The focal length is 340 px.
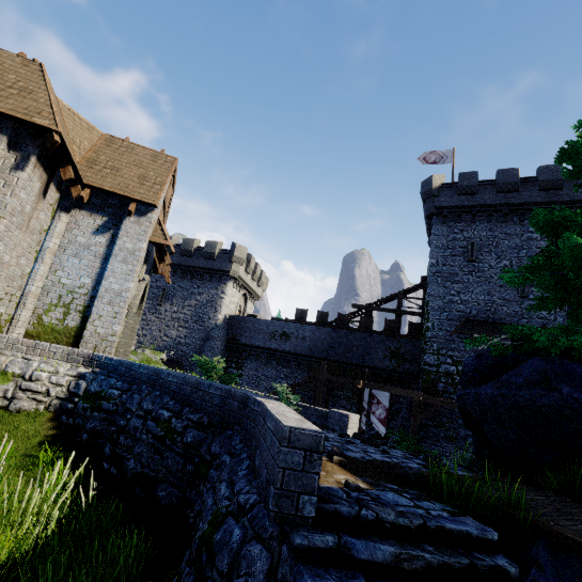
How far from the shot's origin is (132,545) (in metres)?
5.11

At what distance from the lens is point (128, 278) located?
11.5 metres

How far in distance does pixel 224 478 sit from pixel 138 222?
976 centimetres

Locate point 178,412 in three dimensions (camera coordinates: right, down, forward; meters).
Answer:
(-2.33, 2.50, 7.09)

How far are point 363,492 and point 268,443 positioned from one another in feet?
4.01

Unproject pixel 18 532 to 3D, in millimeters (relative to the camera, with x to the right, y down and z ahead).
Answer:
(-4087, 3604, 5122)

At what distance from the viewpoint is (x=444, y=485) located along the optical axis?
469cm

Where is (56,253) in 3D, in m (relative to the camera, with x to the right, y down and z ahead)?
(-7.87, -1.25, 10.98)

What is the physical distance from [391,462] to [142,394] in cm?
545

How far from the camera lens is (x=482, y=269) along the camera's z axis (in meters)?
25.4

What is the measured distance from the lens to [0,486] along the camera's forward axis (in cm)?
592

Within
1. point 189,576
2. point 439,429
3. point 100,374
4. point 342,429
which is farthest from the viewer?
point 439,429

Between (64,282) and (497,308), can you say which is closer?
(64,282)

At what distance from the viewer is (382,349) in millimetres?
28358

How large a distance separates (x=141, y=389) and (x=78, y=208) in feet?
24.0

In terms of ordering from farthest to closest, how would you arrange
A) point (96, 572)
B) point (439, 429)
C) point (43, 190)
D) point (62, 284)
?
point (439, 429)
point (62, 284)
point (43, 190)
point (96, 572)

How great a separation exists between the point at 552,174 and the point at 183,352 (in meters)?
32.4

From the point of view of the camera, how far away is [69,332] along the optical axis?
35.5ft

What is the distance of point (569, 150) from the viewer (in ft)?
22.3

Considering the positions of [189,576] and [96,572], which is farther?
[96,572]

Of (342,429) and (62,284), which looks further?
(342,429)

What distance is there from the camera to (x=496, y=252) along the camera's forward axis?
25.3 m

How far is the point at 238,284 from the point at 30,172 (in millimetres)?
26146
